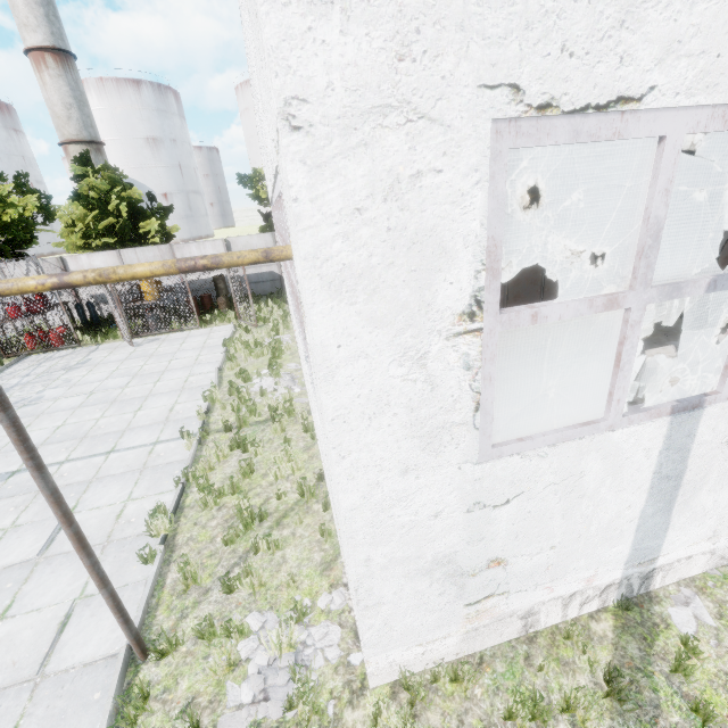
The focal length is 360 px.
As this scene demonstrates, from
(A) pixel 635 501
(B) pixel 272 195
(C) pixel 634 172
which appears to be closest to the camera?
(A) pixel 635 501

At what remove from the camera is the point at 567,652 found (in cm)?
411

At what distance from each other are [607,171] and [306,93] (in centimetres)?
2686

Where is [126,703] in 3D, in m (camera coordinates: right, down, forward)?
(-2.53, 3.62, 3.88)

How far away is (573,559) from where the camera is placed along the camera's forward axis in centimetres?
396

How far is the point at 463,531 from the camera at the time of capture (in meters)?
3.37

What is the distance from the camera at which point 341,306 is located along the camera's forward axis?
7.55 ft

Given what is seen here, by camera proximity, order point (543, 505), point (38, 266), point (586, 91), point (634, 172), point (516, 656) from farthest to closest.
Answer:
point (634, 172), point (38, 266), point (516, 656), point (543, 505), point (586, 91)

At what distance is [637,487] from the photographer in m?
3.75

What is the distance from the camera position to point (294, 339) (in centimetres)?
1495

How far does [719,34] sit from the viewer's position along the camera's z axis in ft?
7.29

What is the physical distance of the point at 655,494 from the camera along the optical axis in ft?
12.7

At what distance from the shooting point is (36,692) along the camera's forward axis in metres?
4.25

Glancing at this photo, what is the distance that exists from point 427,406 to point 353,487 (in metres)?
0.87

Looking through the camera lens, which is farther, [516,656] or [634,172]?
[634,172]

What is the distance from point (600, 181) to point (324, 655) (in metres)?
27.1

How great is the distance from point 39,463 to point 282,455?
4409mm

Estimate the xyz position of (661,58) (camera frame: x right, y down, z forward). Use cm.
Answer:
(179, -184, 219)

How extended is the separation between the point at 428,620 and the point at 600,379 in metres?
8.17

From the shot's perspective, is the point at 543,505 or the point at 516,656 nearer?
the point at 543,505

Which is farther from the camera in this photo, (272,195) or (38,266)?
(38,266)

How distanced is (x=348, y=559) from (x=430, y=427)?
1.48 meters

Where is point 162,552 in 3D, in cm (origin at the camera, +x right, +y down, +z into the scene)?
(-318, 296, 573)
